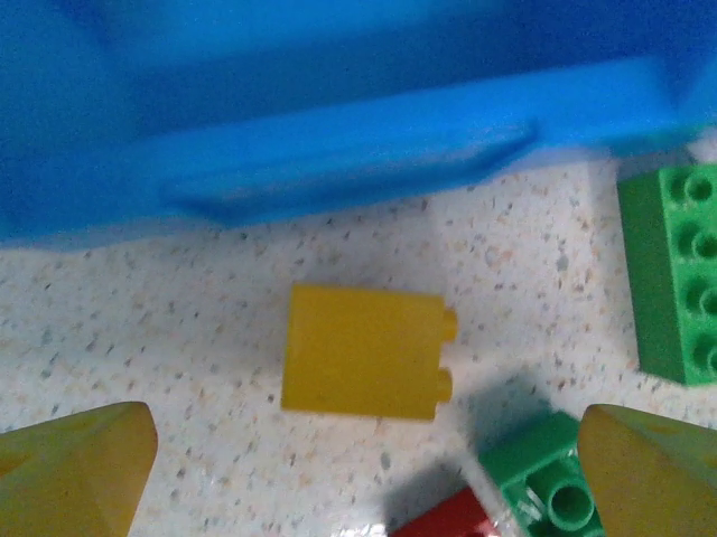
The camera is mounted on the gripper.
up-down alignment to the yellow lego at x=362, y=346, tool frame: up by 0.007 meters
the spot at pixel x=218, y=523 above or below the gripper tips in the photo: below
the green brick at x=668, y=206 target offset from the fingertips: right by 0.086 meters, then up by 0.032 meters, then forward by 0.052 meters
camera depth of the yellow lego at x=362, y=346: 0.107 meters
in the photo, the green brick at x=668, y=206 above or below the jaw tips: above
